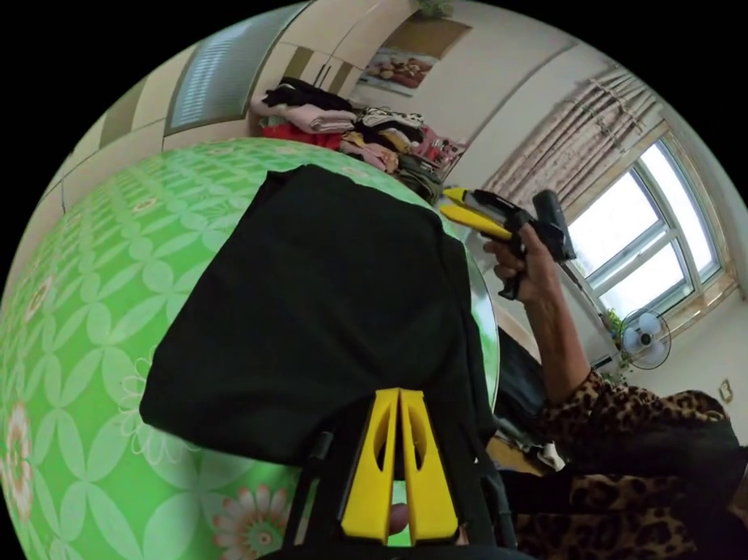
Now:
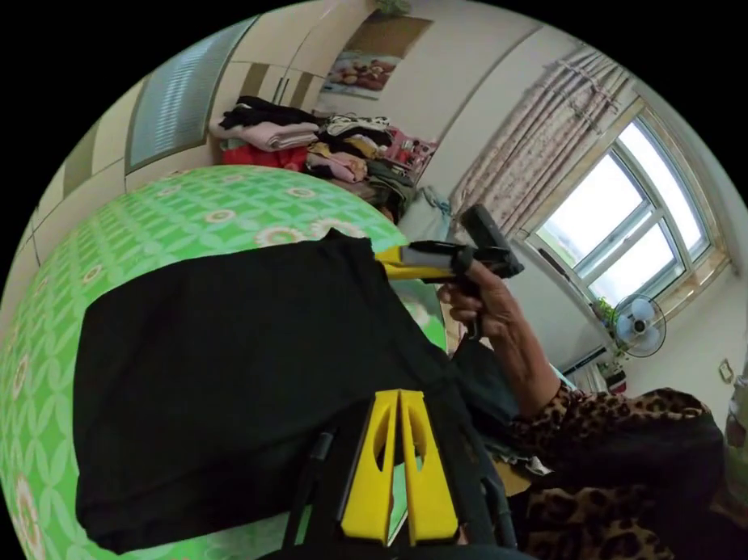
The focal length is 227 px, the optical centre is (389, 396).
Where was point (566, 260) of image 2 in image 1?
[579, 270]
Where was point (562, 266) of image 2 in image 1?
[575, 275]
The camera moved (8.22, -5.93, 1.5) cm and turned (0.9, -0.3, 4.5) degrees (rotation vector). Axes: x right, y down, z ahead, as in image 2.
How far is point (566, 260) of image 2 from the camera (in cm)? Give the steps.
Same point in image 1: (579, 270)
Lens distortion: too large to triangulate
Depth: about 152.6 cm
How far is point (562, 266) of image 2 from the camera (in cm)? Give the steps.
Same point in image 1: (575, 275)
Lens distortion: too large to triangulate
Depth: about 147.5 cm
